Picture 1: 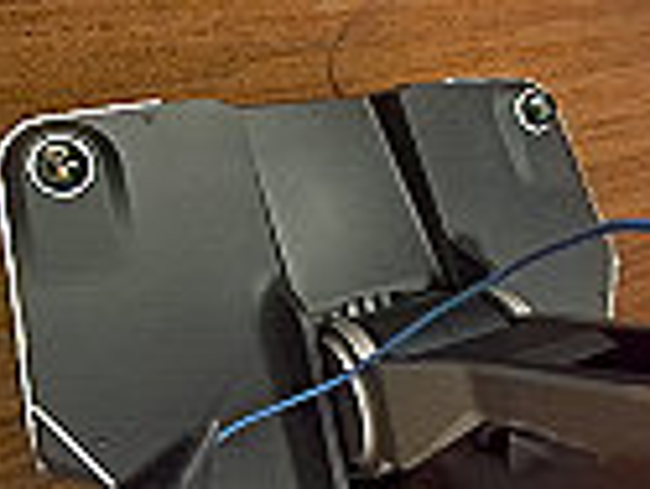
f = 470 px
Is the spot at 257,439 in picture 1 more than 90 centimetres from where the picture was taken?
No

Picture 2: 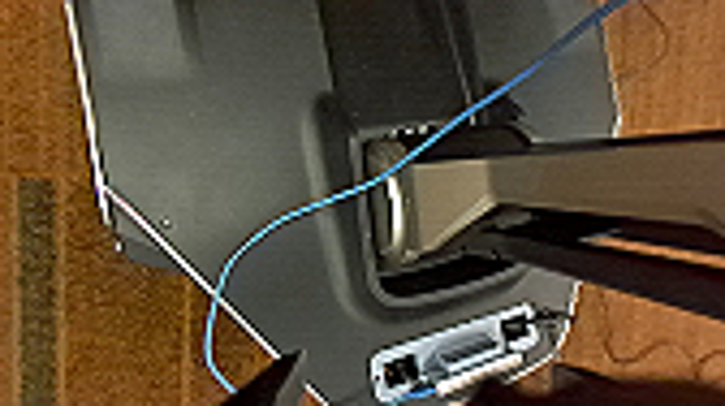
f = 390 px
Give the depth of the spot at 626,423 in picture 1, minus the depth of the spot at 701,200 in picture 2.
5.7 centimetres

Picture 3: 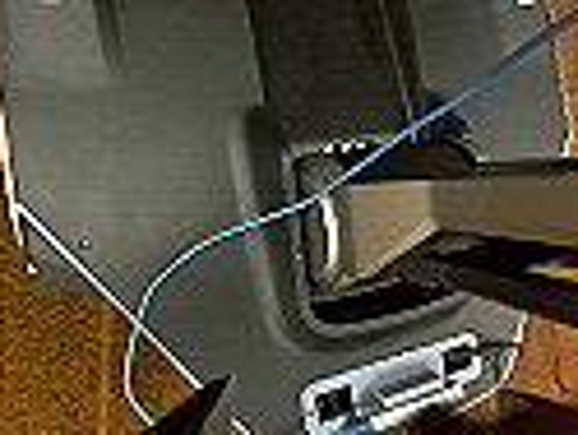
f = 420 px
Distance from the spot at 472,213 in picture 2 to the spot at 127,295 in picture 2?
Approximately 59.2 centimetres

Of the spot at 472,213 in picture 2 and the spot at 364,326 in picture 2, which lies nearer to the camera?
The spot at 472,213 in picture 2

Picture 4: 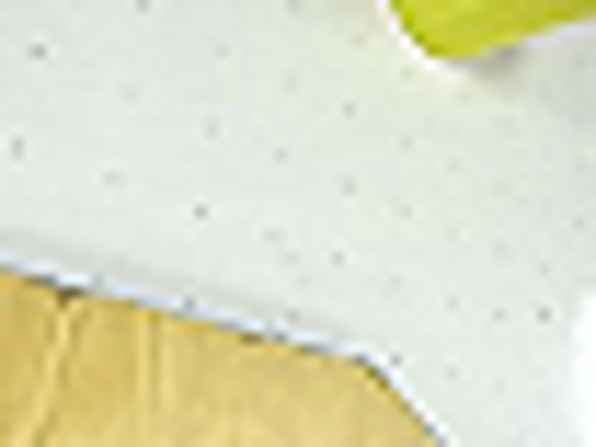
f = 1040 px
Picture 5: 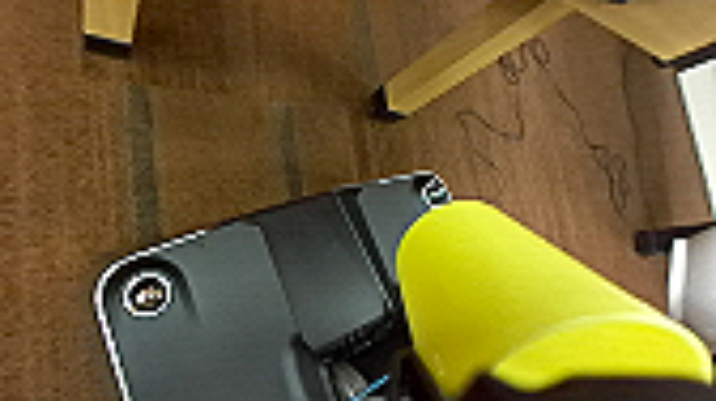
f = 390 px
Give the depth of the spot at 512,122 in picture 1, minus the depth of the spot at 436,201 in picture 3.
34.3 centimetres

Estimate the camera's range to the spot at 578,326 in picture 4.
Approximately 40.1 centimetres

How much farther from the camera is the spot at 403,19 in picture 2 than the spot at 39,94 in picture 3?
11.9 centimetres

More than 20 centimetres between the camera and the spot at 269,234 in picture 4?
Yes

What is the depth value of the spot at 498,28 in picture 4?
Approximately 36.0 centimetres

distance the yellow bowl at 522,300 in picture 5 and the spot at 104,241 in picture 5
Approximately 78.7 centimetres

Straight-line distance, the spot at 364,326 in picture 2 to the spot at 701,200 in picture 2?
Approximately 34.5 centimetres

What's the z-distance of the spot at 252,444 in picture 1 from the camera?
Approximately 38.4 centimetres

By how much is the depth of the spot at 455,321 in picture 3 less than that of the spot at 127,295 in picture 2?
13.7 centimetres

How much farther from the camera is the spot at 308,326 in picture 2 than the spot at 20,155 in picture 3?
6.5 centimetres

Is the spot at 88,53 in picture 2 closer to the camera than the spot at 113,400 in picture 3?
Yes

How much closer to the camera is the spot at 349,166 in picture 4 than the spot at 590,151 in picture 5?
143.2 centimetres

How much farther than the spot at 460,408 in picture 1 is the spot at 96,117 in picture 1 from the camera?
Approximately 11.4 centimetres

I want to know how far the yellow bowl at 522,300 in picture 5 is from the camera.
Approximately 11.9 centimetres

